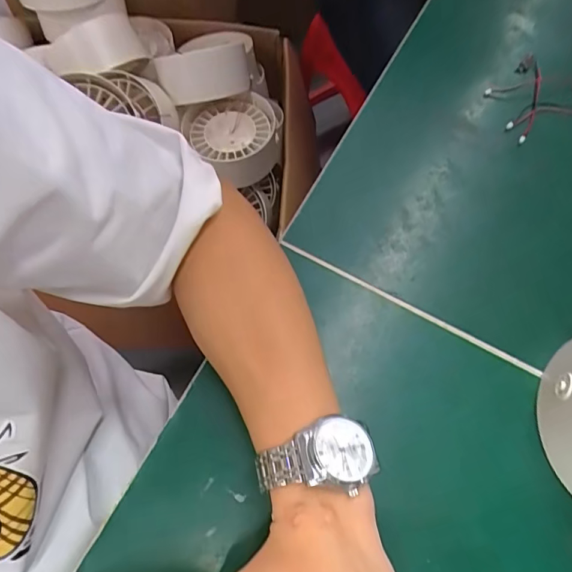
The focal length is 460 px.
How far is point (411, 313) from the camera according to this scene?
0.340 metres

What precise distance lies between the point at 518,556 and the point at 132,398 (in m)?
0.339

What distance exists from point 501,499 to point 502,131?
12.25 inches

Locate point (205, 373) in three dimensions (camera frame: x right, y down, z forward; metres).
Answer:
(-0.055, 0.060, 0.309)

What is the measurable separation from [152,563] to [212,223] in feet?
0.684

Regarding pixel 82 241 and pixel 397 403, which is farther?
pixel 397 403

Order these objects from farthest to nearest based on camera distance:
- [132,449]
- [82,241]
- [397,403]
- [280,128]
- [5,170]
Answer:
1. [280,128]
2. [132,449]
3. [397,403]
4. [82,241]
5. [5,170]

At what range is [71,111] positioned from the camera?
9.15 inches

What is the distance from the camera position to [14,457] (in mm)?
262

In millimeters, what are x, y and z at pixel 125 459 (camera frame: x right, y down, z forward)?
(-140, 151, 391)

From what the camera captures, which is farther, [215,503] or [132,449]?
[132,449]

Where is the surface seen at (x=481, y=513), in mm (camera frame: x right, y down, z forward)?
(130, 152, 299)

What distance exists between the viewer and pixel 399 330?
340mm

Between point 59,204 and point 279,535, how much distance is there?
0.192m

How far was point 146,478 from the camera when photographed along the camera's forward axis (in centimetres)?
28.8

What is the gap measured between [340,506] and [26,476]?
19.0 centimetres

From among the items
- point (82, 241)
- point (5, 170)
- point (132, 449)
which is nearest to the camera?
point (5, 170)

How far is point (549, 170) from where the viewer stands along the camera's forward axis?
41.2 centimetres

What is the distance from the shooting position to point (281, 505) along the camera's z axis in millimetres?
232

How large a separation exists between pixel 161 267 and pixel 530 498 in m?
0.282

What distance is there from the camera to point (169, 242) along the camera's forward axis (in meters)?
0.271

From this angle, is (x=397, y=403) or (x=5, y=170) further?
(x=397, y=403)

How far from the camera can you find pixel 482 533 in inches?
11.53
